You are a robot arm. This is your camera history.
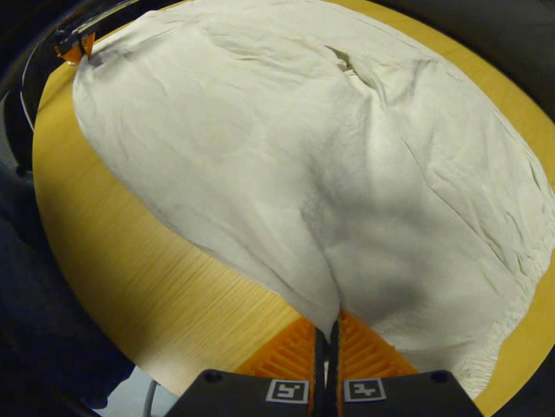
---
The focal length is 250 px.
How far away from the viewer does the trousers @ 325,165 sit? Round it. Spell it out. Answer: Seventeen centimetres.
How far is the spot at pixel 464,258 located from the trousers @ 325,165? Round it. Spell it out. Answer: Fourteen centimetres.
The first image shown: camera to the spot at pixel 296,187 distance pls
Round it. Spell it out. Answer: Sixteen centimetres.
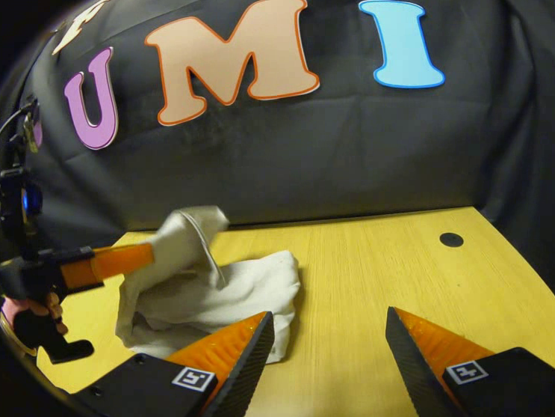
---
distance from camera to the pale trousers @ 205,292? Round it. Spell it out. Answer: Thirty-six centimetres.
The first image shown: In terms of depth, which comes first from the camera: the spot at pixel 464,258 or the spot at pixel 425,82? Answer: The spot at pixel 464,258.
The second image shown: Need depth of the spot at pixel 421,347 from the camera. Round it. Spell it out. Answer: Eight centimetres.
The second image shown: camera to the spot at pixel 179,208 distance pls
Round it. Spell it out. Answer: Sixty-two centimetres.
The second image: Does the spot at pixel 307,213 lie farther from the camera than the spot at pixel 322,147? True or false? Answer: True.
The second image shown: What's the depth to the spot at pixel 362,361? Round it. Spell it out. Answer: Twenty-four centimetres.
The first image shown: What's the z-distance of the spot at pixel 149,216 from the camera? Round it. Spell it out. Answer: Seventeen centimetres.
